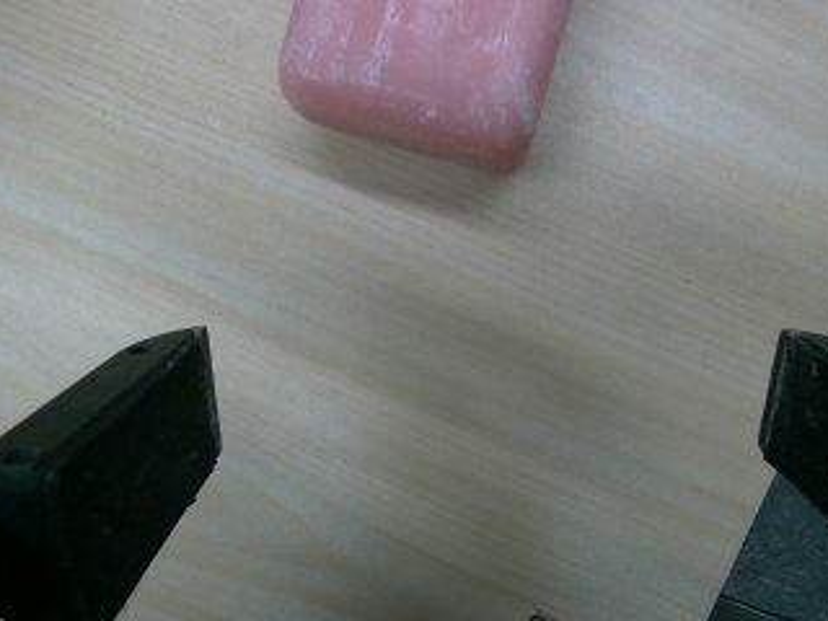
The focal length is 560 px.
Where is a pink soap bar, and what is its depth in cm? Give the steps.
Position in the image: (417, 73)
Edges: (283, 85), (547, 85)
Size in pixels = 547 - 283 = 264 px
Real size ≈ 5.3 cm
Distance from the camera = focal length × real size / size in pixels = 560 × 5.3 / 264 = 11.2 cm
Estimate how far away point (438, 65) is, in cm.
10.8
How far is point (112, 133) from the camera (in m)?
0.139
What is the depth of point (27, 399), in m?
0.144
